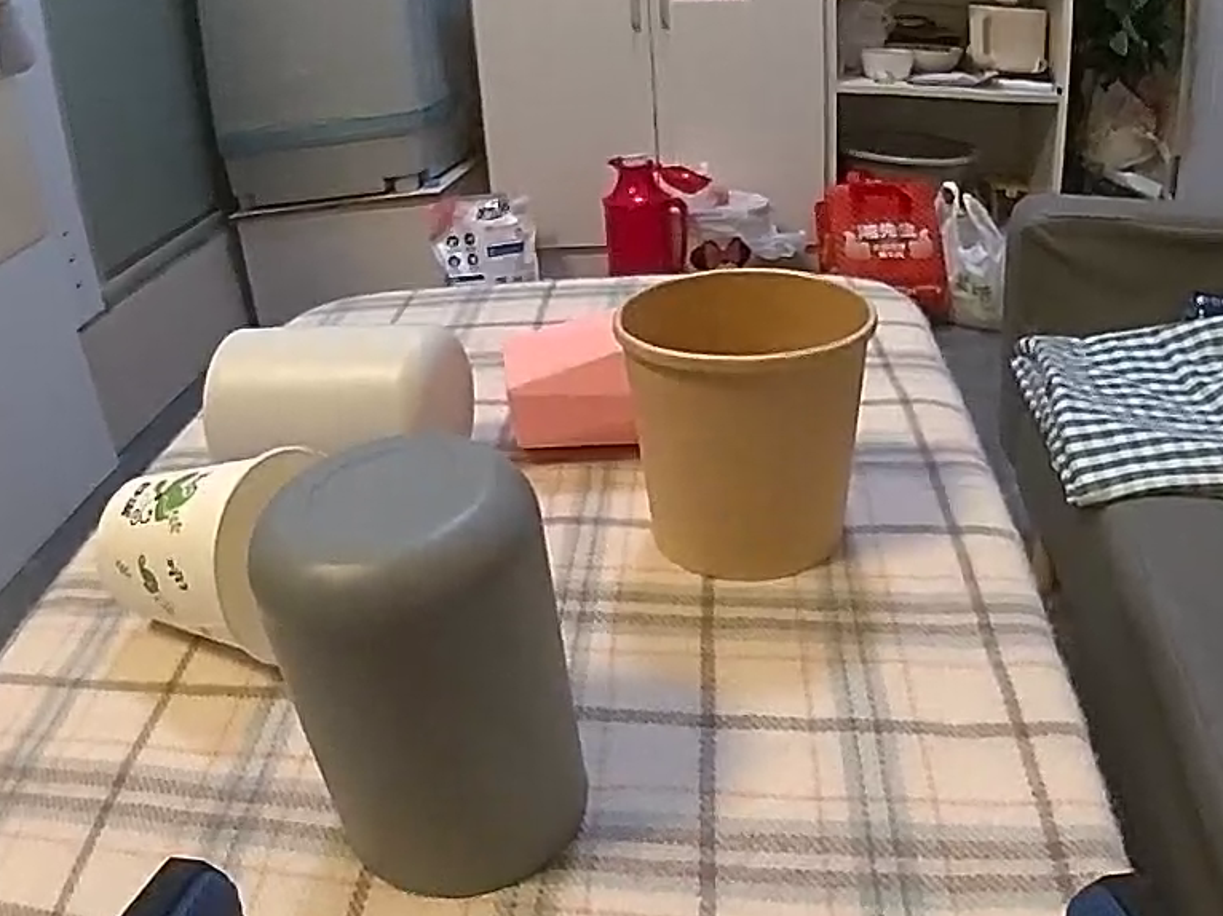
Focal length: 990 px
Q: If the plain white cup at pixel column 340, row 388 were nudged slightly to the right in the image, would the gap between it and the pink cup at pixel column 572, row 388 in the photo shrink?
A: yes
Q: If the two objects switched spots, which would shift left in the camera's view, the brown paper cup at pixel column 748, row 420 or the plain white cup at pixel column 340, row 388?
A: the brown paper cup
